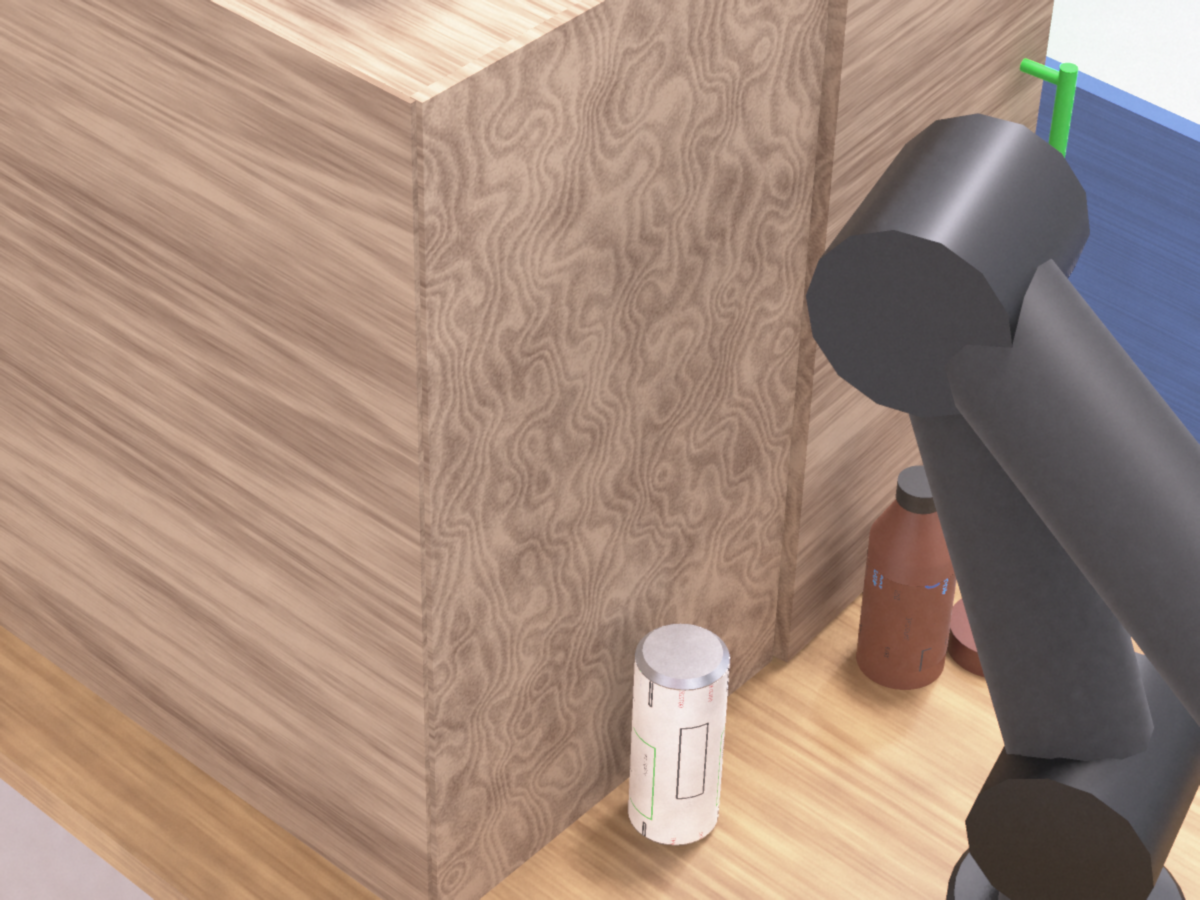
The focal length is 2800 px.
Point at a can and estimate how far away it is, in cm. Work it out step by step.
Pixel: (678, 733)
Edge pixels: (632, 731), (723, 737)
Apparent size = √((723 - 632)² + (737 - 731)²) = 91 px
Physical size ≈ 5.1 cm
Distance = focal length · physical size / apparent size = 2800 · 5.1 / 91 = 156.9 cm
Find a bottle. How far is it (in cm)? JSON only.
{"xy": [906, 590], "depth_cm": 168.5}
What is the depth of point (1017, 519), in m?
1.369
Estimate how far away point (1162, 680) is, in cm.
149.4
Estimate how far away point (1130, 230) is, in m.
2.124
